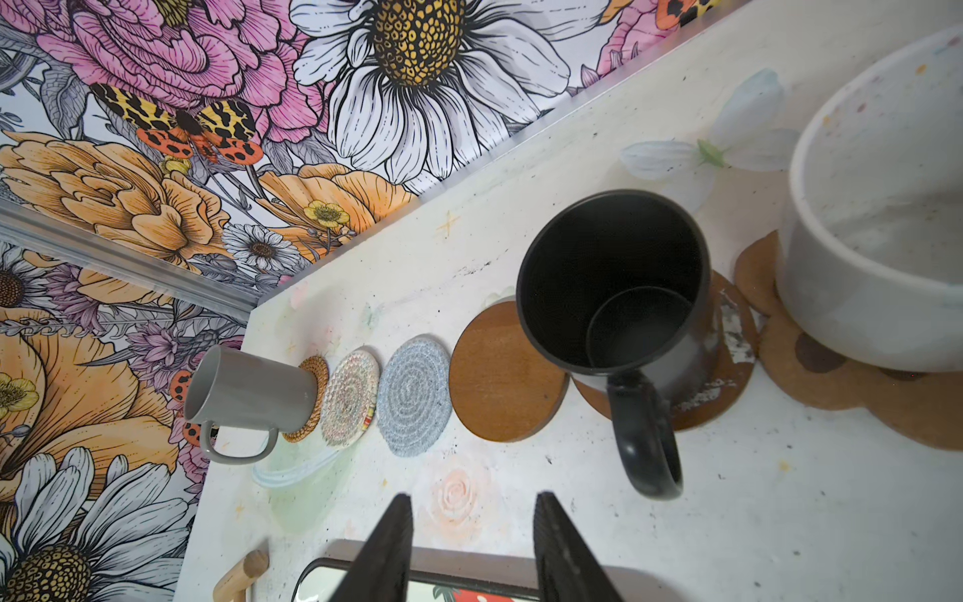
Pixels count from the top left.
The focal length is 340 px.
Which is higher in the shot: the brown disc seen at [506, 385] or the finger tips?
The brown disc seen at [506, 385]
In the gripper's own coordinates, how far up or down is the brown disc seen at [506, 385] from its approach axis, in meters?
Down 0.078 meters
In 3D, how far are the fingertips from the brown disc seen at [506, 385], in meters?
0.176 meters
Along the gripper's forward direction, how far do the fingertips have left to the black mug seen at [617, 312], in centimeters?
14.2 centimeters
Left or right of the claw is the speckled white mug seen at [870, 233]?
Right
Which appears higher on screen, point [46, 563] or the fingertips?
The fingertips
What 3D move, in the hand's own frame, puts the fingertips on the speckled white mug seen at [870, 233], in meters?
Right 0.199 meters, up 0.049 meters, forward 0.102 meters
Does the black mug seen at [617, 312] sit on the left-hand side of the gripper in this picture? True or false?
False
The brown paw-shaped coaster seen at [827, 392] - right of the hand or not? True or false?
True
